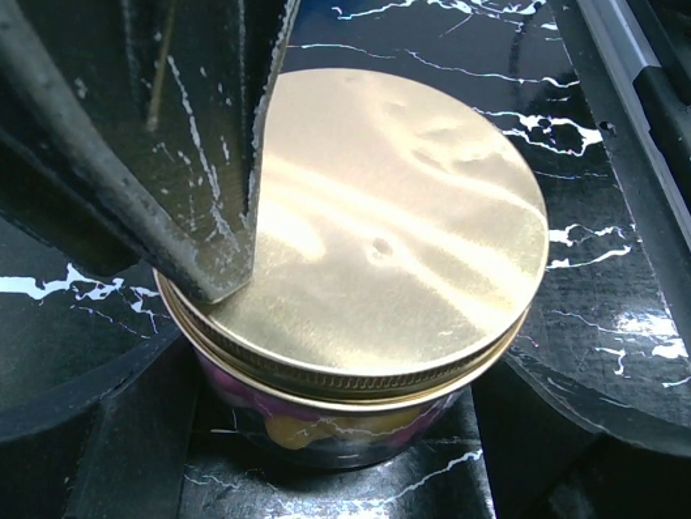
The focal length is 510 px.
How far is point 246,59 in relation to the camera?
68 mm

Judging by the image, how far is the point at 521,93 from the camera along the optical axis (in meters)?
0.24

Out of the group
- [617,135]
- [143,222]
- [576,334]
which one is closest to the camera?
[143,222]

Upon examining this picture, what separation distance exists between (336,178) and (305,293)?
0.03 metres

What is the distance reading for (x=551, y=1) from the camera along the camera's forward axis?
30.7cm

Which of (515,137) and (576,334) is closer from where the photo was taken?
(576,334)

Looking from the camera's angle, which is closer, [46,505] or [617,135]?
[46,505]

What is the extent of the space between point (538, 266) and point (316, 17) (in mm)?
204

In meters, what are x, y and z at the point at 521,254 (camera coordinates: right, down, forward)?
(0.035, -0.001, 0.100)

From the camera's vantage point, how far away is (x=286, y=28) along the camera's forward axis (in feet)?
0.24

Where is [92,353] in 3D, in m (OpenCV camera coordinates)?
(-0.074, 0.028, 0.148)

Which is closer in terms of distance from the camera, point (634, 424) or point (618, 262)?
point (634, 424)

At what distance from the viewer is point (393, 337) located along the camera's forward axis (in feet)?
0.29

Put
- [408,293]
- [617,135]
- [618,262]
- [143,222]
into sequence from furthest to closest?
[617,135], [618,262], [408,293], [143,222]

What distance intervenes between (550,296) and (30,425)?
162 mm

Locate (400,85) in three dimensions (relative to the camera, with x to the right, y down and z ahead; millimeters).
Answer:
(13, -42, 125)

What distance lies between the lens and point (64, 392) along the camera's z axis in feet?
0.29

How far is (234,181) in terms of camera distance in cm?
7.4

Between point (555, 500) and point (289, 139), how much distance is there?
0.09 metres

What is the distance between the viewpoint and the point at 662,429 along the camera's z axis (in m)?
0.07

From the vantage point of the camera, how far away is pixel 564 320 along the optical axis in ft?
0.58

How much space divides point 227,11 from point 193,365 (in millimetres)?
98

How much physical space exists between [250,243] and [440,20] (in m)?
0.23
